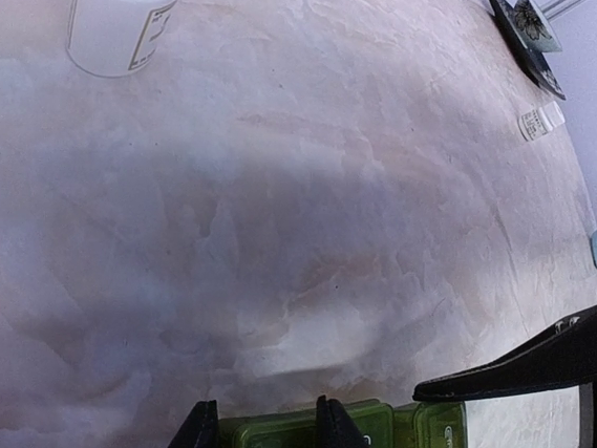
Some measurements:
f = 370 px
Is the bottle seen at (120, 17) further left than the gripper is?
yes
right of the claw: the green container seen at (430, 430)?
yes
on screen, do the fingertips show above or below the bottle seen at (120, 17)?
The fingertips appear below the bottle seen at (120, 17) in the frame.
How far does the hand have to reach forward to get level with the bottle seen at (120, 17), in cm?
The bottle seen at (120, 17) is 5 cm ahead.
